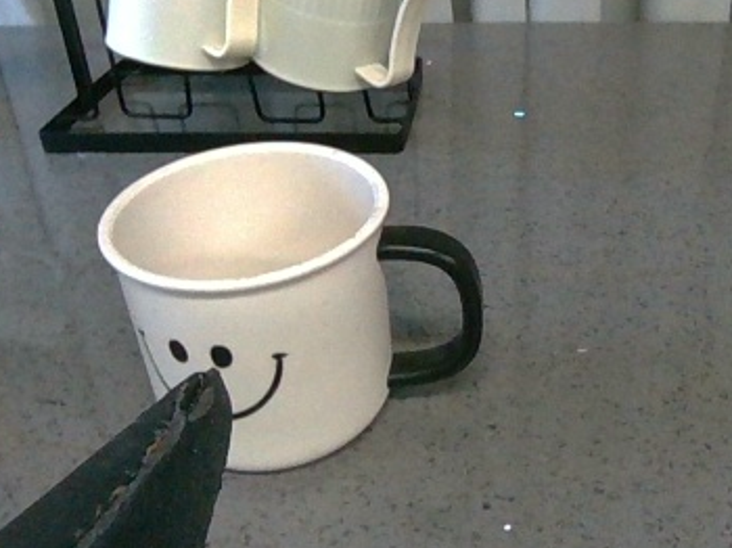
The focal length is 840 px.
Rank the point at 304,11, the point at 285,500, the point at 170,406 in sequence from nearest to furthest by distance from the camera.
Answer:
the point at 170,406 < the point at 285,500 < the point at 304,11

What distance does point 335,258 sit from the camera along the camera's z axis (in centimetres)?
26.0

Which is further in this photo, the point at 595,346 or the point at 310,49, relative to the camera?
the point at 310,49

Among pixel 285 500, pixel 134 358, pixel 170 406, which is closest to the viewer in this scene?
pixel 170 406

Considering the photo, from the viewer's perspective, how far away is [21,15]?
30.38 inches

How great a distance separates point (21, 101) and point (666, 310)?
479 millimetres

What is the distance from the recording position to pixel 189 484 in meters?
0.09

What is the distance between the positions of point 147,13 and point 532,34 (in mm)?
335

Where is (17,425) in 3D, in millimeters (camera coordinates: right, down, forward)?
(-128, 56, 335)

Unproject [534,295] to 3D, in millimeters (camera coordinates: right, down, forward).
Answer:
(76, 10, 373)

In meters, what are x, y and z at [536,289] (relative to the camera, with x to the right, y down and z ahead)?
(0.078, 0.007, 0.378)

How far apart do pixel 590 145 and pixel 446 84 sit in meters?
0.14

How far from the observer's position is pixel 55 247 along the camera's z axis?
0.44 meters

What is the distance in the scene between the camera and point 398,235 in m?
0.29

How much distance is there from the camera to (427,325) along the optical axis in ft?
1.20

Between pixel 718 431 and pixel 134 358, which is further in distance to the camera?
pixel 134 358

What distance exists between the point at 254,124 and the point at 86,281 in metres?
0.18

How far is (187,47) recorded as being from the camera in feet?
1.52

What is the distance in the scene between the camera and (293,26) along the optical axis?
438mm

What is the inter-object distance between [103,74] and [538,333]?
1.373 ft

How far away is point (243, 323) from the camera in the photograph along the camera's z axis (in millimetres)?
260

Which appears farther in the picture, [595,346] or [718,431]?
[595,346]

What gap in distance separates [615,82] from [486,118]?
0.359 ft
